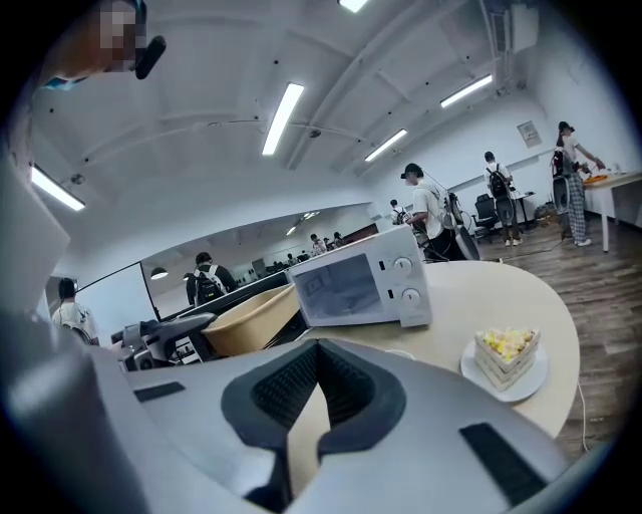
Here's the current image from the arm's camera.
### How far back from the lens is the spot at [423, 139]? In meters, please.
~3.100 m

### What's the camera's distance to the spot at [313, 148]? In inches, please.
~122.1 in

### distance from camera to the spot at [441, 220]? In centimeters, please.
~148.7 cm

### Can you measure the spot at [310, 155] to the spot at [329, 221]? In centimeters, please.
~218.8 cm

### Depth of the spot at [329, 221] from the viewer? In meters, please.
~4.998 m

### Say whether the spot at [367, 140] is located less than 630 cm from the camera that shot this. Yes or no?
yes

